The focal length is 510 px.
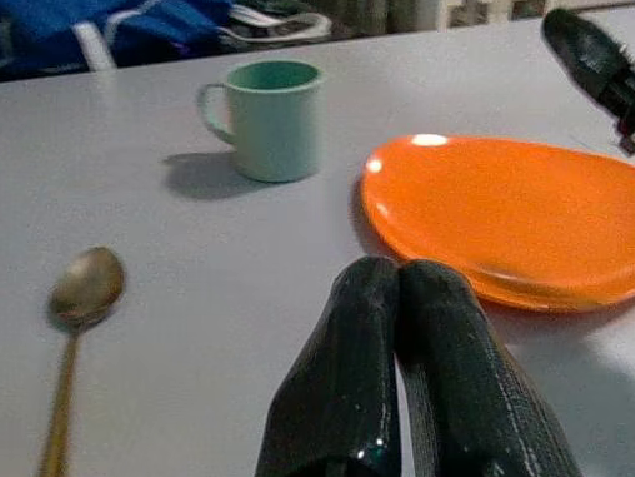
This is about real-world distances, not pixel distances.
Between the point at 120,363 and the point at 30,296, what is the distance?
0.298 ft

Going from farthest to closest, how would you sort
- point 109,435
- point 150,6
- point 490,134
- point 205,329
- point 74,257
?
1. point 150,6
2. point 490,134
3. point 74,257
4. point 205,329
5. point 109,435

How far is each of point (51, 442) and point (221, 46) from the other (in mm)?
657

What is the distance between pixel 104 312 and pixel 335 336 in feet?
0.87

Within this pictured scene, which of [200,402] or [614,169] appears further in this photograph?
[614,169]

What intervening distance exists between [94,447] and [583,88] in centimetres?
29.2

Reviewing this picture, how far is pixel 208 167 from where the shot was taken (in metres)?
0.46

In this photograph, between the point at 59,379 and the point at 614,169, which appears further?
the point at 614,169

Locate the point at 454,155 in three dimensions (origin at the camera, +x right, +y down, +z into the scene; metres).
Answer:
(0.123, -0.074, 0.450)

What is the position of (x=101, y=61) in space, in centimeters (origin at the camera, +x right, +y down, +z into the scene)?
(-27.6, -22.6, 66.9)

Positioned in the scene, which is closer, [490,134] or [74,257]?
[74,257]

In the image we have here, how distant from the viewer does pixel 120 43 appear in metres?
0.68

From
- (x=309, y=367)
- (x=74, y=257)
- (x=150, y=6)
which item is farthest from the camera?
(x=150, y=6)

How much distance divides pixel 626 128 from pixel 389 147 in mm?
226

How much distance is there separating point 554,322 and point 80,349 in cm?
27.0

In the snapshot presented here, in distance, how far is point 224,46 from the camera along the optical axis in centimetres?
77.4

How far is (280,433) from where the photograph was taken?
65 millimetres

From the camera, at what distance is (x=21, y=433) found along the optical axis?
24.2cm

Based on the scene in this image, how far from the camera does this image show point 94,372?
0.27 meters

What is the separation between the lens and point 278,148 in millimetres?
414

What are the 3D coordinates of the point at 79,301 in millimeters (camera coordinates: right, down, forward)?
(-139, 37, 305)

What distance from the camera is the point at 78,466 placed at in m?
0.23

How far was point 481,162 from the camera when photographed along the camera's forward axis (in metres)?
0.44
